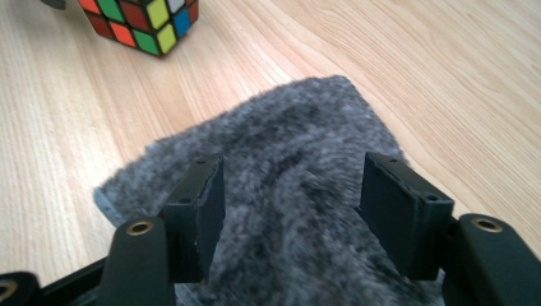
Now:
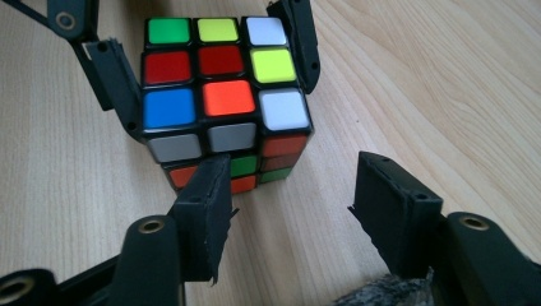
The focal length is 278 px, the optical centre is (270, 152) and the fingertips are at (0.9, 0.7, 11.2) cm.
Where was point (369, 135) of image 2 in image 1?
[254, 41]
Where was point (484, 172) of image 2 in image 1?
[343, 52]
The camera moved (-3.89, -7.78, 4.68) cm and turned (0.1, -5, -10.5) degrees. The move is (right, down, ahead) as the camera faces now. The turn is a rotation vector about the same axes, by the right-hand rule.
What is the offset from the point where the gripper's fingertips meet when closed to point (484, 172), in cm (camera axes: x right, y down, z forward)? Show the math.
Match in image 1: (343, 52)
Lens distortion: small
Corrected for the turn = (343, 52) rotated by (-0.1, 5, 10.5) degrees = (387, 67)
Shift in y = 67 − 172 = -105 px
Pixels from centre = 67 − 152 = -85 px
Depth = (focal length × move down − pixels from centre × move ahead) / shift = (278 × (-7.78) − (-85) × 4.68) / (-105) = (-2162.84 − (-397.8)) / (-105) = -1765.04 / (-105) = 16.8 cm
Right of the camera ≈ 13.1 cm
Down from the camera ≈ 1.2 cm
From the fingertips = (right, down, depth) − fingertips = (13.1, 1.2, 16.8) − (0.9, 0.7, 11.2) = (12.2, 0.5, 5.6) cm
Would closing now pinch that exact spot? no
